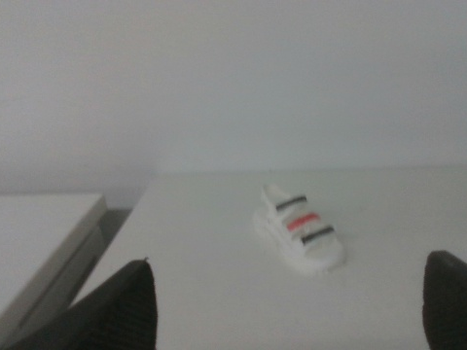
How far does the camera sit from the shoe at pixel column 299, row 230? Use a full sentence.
The distance between the lens and the shoe at pixel column 299, row 230 is 43.5 centimetres.

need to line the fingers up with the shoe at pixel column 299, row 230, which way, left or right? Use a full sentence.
To bring the tool in line with the shoe at pixel column 299, row 230, nudge it right.

